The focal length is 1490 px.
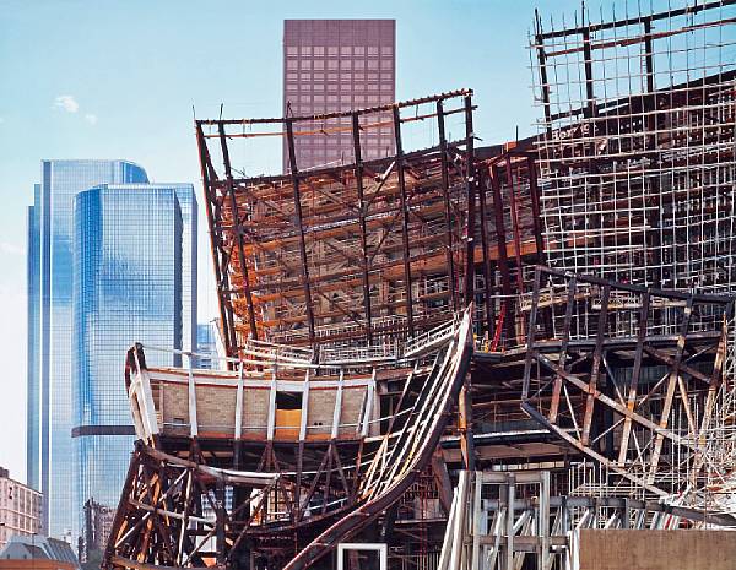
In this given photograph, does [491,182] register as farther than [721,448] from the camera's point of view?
Yes

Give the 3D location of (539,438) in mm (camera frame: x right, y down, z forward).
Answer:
(7682, 6883, 67000)

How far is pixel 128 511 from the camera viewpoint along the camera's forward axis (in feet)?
219

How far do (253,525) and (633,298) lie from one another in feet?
67.1

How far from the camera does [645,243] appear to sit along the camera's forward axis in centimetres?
6762

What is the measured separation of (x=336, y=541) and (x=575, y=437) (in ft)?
38.5

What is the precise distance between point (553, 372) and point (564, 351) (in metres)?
1.52

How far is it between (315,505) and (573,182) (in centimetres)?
2101

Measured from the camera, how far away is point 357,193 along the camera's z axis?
7644 centimetres

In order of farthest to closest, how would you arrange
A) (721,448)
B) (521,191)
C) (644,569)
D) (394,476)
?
(521,191) → (394,476) → (721,448) → (644,569)

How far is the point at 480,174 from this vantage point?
72.6 m

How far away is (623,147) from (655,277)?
6379mm

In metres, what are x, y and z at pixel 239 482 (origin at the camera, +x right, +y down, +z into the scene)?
(-5.64, 8.68, 65.62)

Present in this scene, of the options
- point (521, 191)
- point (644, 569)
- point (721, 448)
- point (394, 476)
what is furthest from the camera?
point (521, 191)

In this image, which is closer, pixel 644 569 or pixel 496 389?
pixel 644 569

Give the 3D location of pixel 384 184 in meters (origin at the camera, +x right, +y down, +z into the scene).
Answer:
(0.86, -5.23, 77.62)

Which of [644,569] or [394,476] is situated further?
[394,476]

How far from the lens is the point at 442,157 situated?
71625mm

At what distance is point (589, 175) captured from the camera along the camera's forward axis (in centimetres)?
6506

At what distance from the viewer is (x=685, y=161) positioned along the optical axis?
66625 millimetres

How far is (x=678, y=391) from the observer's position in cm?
6512

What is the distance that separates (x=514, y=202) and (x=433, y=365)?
8933 millimetres

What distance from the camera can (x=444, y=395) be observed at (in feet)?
213
